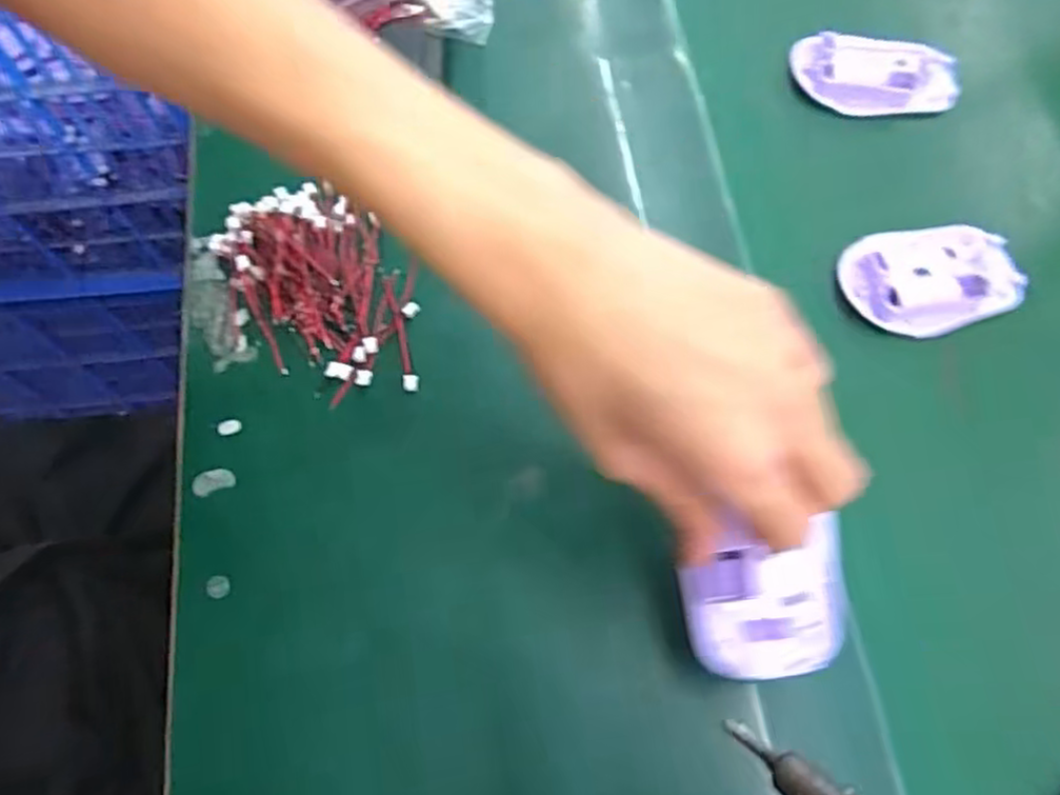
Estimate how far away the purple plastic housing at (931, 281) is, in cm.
39.2
